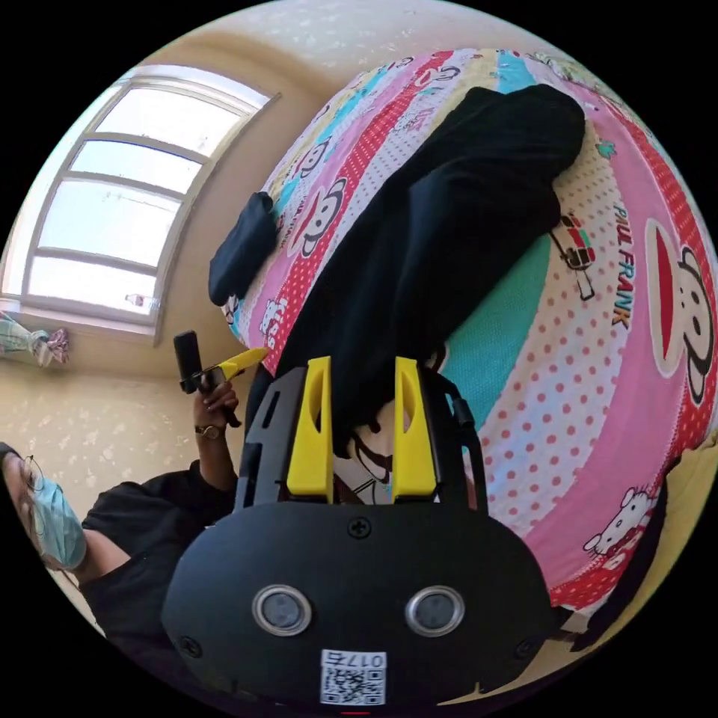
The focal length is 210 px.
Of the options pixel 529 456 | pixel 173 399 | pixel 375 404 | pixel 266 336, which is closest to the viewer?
pixel 529 456

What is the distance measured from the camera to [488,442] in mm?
169

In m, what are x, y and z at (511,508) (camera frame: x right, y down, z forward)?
(0.147, 0.137, 0.141)

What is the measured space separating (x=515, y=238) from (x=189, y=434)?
1.423 meters

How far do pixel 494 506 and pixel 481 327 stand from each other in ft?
0.592

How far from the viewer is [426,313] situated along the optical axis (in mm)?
196

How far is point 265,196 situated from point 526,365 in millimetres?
843

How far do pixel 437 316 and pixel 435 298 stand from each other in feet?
0.060

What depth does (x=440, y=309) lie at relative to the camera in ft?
0.636

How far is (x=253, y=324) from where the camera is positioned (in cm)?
50.1

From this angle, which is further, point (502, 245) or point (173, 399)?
point (173, 399)

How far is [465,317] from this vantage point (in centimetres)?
19.7

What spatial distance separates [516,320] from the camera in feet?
0.550

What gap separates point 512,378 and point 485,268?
11.1 cm

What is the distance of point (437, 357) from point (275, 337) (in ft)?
1.066

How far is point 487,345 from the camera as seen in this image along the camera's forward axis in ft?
0.600

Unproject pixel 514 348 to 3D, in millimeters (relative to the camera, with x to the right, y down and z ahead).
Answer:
(150, -16, 167)

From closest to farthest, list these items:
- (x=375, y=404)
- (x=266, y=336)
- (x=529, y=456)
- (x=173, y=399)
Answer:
(x=529, y=456) → (x=375, y=404) → (x=266, y=336) → (x=173, y=399)

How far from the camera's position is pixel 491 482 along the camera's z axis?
0.159 m

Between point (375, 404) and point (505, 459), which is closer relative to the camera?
point (505, 459)

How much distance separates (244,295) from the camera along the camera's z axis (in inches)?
23.39

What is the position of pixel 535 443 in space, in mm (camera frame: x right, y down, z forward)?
(162, 71, 141)

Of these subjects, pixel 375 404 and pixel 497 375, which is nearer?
pixel 497 375
